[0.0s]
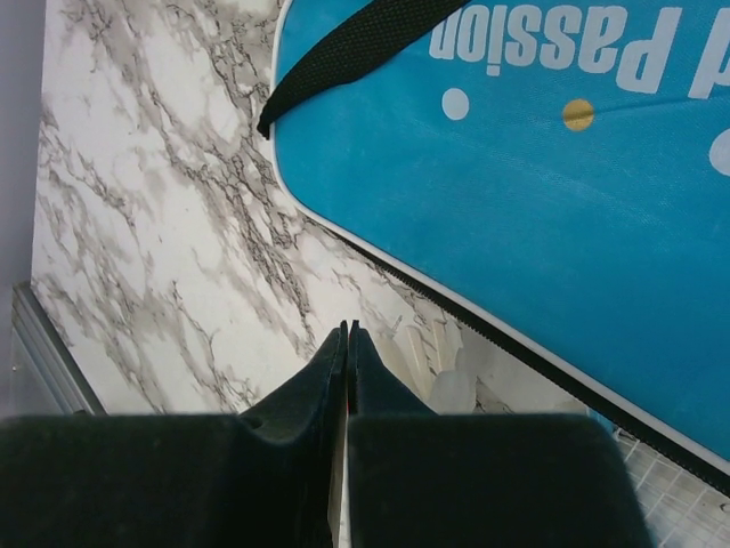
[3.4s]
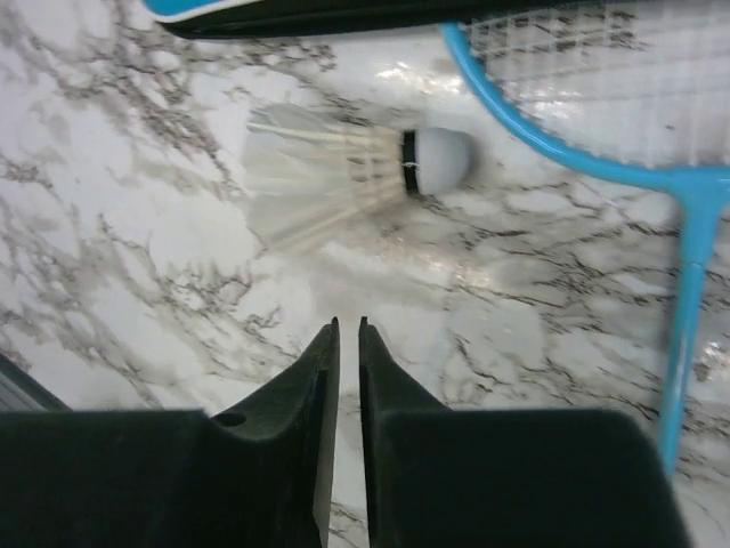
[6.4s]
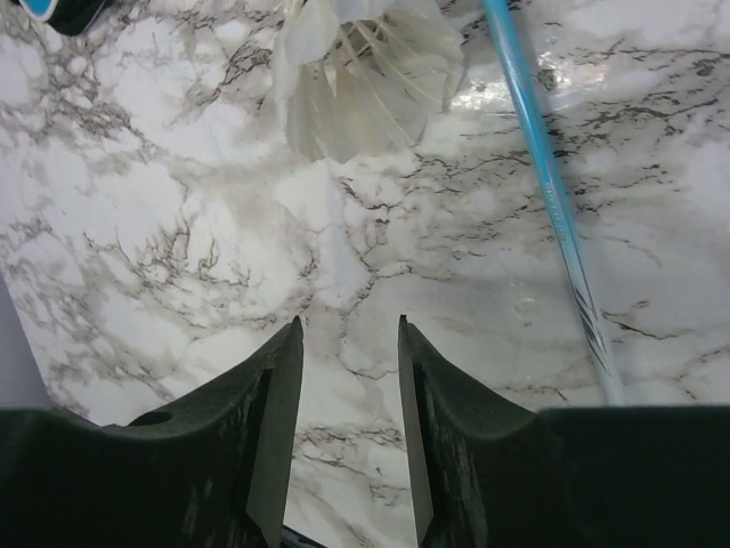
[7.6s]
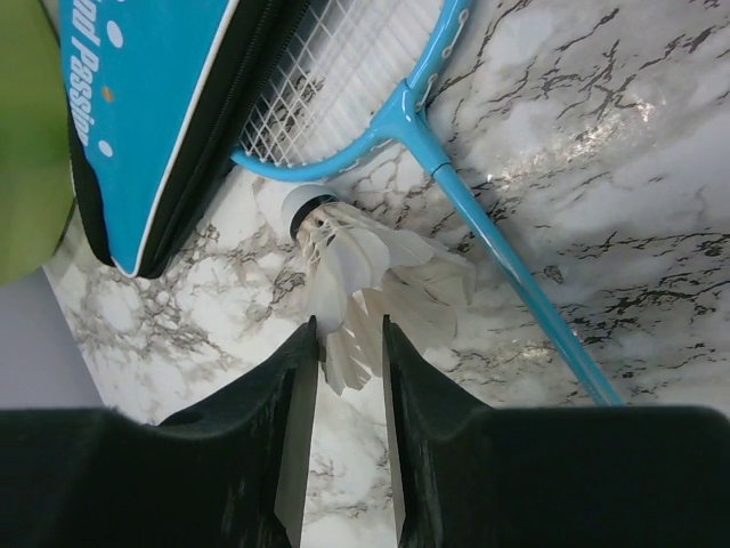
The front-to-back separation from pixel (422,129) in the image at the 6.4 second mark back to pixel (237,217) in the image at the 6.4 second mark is 7.8 centimetres.
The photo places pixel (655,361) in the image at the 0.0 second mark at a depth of 12.3 centimetres.
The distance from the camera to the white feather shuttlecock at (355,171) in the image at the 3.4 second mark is 17.7 centimetres.
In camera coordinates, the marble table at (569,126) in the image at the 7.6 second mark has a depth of 12.8 centimetres.
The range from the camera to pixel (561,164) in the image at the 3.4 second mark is 16.6 centimetres.
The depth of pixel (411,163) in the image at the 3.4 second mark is 16.8 centimetres.
